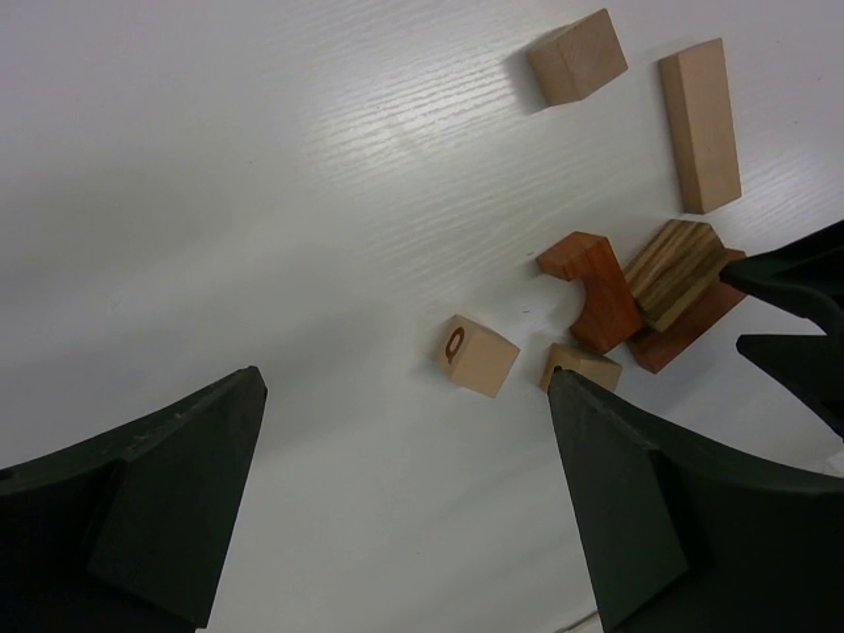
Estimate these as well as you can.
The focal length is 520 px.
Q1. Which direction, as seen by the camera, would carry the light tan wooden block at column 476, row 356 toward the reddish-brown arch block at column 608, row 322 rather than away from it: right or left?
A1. right

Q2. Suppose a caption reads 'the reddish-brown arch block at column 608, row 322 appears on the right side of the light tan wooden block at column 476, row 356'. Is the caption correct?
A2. yes

